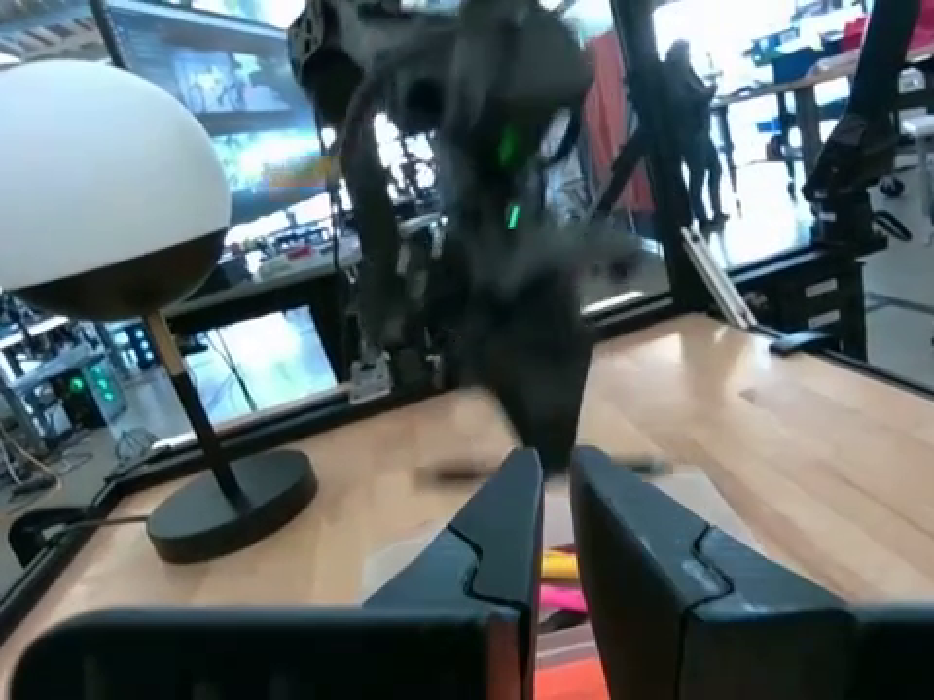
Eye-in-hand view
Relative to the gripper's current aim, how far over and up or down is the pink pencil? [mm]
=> Right 26 millimetres, then down 190 millimetres
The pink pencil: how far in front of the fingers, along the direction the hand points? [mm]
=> Approx. 185 millimetres
